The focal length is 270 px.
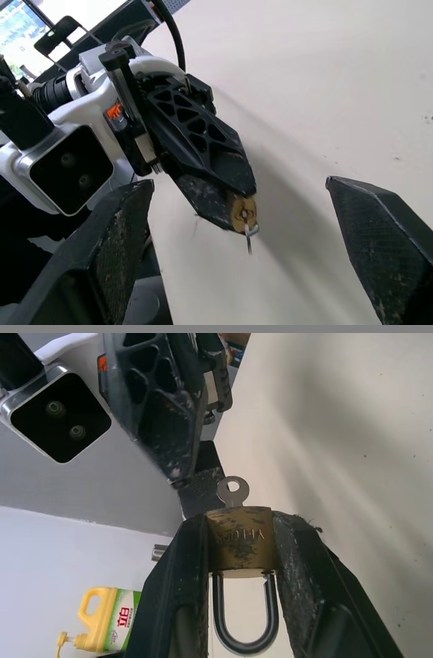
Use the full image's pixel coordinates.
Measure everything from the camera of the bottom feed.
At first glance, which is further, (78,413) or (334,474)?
(334,474)

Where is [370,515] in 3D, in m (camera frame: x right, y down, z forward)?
(0.082, 0.010, 0.141)

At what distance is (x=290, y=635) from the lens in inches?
2.99

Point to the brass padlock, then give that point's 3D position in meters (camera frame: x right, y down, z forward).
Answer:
(239, 539), at (0.007, 0.014, 0.088)

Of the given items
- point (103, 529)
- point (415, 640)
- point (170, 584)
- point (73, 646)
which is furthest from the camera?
point (103, 529)

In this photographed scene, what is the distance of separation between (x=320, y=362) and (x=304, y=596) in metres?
0.225

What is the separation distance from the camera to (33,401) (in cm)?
11.8

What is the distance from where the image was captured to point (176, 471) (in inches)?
3.47

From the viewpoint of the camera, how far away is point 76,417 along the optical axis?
13.6 cm

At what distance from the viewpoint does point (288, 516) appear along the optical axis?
86mm

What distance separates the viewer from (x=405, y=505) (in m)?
0.123

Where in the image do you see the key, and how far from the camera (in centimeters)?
(232, 493), 10.4 centimeters

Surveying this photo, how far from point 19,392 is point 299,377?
230mm

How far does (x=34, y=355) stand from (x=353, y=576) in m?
0.148

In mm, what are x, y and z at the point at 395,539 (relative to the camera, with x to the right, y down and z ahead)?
(84, 20, 124)

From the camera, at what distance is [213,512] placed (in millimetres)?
93

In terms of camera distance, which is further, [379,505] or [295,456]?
[295,456]

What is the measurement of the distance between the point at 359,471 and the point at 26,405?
0.572 feet

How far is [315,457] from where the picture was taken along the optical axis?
203mm
